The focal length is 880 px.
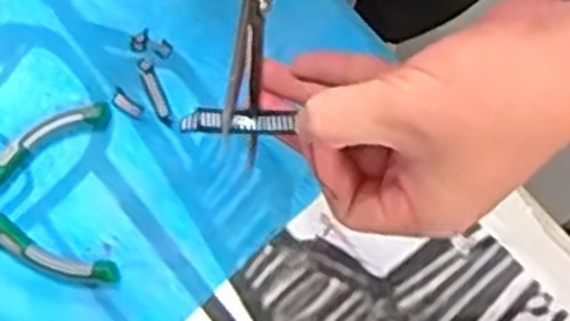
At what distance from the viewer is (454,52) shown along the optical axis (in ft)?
1.093

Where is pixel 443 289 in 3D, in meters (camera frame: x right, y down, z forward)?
(0.096, 0.078, 0.557)

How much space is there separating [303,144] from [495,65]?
93mm

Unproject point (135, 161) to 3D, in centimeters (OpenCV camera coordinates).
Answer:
(-9.7, 0.0, 56.9)

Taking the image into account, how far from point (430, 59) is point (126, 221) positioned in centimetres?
28.6

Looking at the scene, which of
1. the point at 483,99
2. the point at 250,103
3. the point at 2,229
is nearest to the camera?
the point at 483,99

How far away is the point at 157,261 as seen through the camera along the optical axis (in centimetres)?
55.9

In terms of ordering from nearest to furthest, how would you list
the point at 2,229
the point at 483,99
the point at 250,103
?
the point at 483,99 → the point at 250,103 → the point at 2,229

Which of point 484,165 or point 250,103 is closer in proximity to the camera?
point 484,165

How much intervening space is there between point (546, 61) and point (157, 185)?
310 mm

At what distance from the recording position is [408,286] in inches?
21.90

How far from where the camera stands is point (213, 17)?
0.590m

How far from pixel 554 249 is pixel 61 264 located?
307 mm

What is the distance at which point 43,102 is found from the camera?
57.5cm

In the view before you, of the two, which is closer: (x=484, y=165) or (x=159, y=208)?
(x=484, y=165)

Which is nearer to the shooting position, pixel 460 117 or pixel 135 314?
pixel 460 117

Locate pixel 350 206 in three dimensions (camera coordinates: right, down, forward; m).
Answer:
(0.027, 0.019, 0.384)

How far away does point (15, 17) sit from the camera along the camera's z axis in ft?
1.904

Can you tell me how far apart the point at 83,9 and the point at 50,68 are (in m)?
0.046

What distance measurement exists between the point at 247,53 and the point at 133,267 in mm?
221

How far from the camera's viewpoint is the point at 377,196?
37.5 centimetres

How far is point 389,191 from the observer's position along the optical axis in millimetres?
368

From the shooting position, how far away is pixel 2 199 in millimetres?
564
